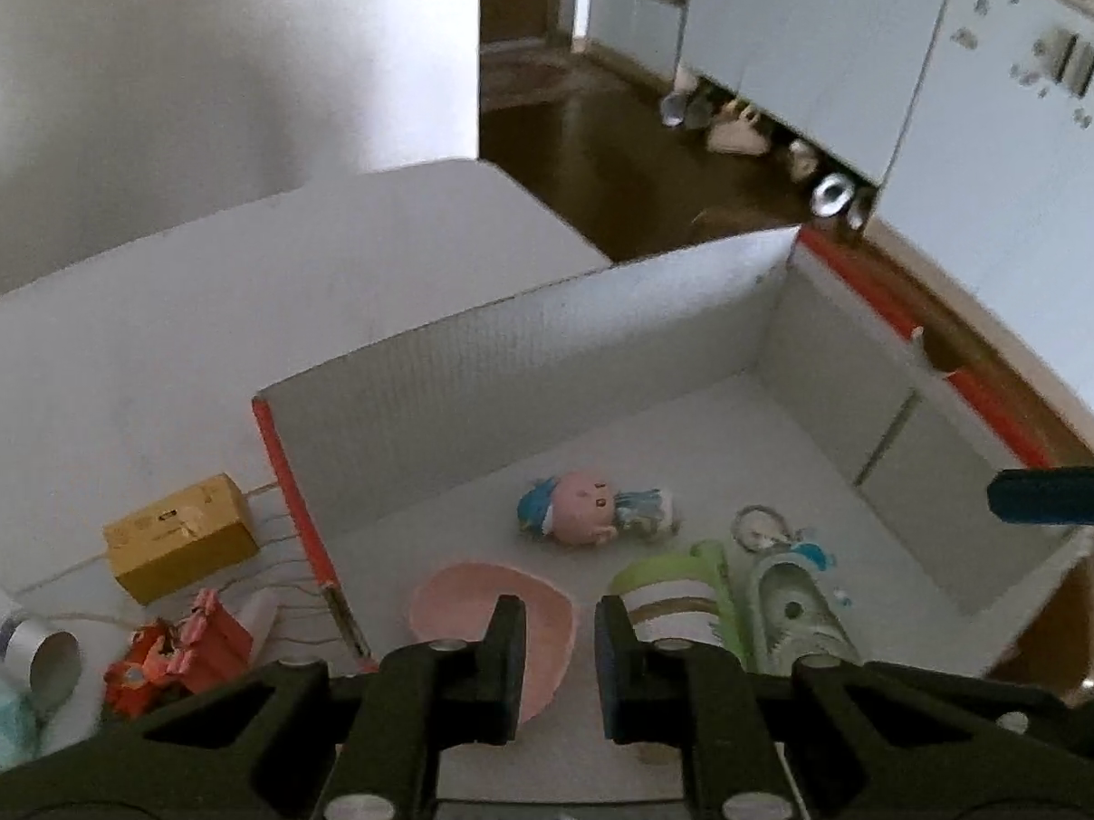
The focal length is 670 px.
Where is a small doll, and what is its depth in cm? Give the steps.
Position in the image: (595, 513)
Edges: (517, 508), (675, 508)
Span in the image = 675 - 517 = 158 px
True span ~ 6.9 cm
Depth = focal length * true span / span in the image = 670 * 6.9 / 158 = 29.3 cm
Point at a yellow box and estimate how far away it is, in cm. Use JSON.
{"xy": [178, 540], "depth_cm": 25.5}
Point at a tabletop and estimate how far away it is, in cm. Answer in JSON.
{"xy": [70, 355], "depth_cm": 34.8}
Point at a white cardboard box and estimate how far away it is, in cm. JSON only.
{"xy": [532, 355], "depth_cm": 28.5}
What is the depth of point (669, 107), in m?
2.080
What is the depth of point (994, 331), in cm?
148.4
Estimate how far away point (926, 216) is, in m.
1.533
